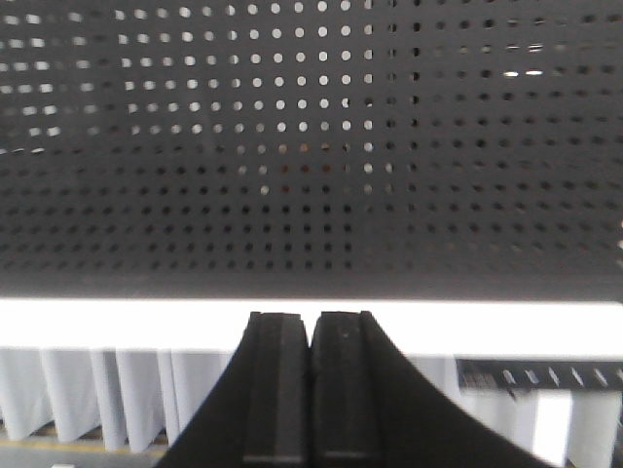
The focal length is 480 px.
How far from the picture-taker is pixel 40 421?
1408mm

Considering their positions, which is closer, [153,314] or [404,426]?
[404,426]

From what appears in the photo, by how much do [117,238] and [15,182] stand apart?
0.093m

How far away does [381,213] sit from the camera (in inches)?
15.10

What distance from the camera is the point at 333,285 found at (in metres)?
0.406

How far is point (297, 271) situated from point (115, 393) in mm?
1117

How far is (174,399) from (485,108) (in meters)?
1.181

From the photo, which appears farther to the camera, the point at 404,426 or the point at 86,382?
the point at 86,382

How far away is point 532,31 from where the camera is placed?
1.107 ft

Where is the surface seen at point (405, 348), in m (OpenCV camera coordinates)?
(0.073, 0.100, 0.373)

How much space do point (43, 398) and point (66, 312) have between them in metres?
1.210

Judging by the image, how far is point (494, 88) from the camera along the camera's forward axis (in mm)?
349

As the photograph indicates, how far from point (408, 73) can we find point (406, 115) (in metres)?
0.030

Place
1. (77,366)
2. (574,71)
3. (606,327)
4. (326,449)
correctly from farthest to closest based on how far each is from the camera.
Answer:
(77,366) > (606,327) > (574,71) > (326,449)

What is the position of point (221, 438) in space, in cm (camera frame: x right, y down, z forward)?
(-1.3, 3.1, 6.9)

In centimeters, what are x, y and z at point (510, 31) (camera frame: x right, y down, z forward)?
(13.9, -13.0, 33.8)

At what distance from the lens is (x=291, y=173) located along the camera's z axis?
0.378 m

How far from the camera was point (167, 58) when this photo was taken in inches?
14.19

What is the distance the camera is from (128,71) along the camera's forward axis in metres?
0.366

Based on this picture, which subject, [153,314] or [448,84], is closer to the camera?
[448,84]

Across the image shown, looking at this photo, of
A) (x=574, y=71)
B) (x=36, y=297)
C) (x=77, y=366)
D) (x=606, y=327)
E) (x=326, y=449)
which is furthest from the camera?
(x=77, y=366)

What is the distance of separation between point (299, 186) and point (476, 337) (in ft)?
0.594

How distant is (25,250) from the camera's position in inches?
16.44
